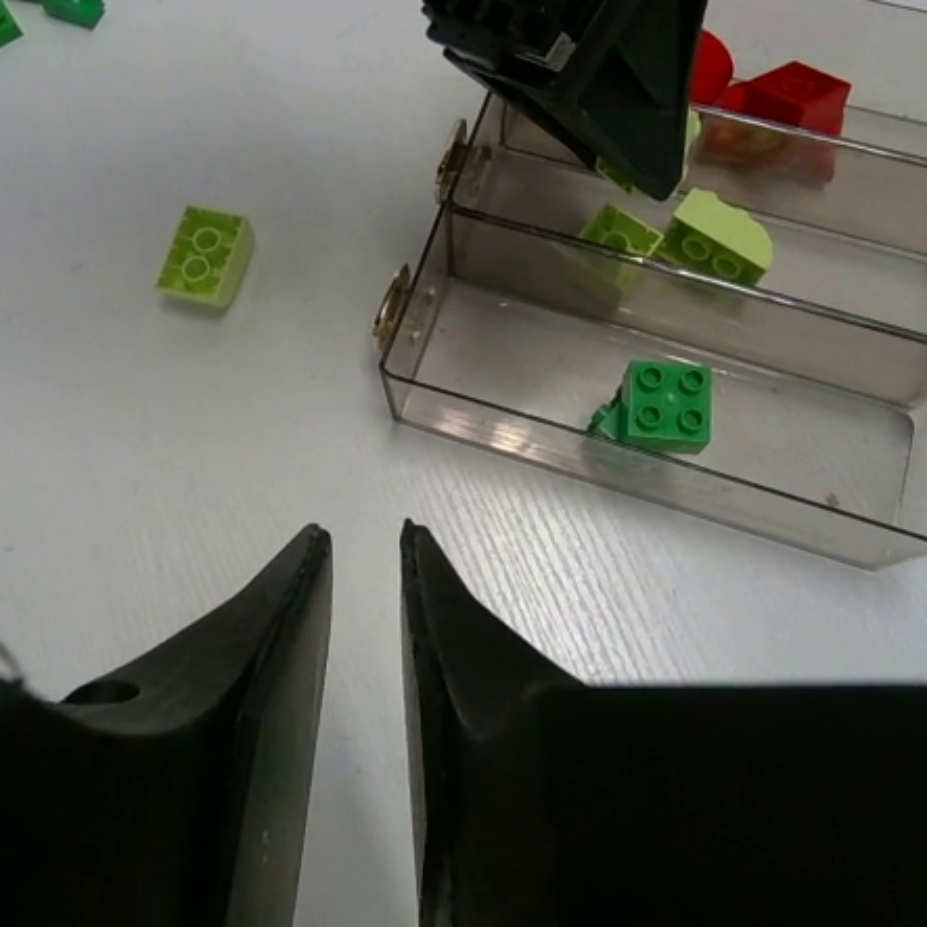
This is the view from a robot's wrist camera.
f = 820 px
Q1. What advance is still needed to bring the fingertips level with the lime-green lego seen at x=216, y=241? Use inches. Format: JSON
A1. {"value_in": 9.7}

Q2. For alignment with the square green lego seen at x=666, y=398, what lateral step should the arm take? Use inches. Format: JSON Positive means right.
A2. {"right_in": 4.3}

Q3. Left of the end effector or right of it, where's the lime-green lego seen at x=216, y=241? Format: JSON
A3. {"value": "left"}

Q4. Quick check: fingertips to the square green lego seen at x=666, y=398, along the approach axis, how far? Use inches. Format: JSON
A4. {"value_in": 5.4}

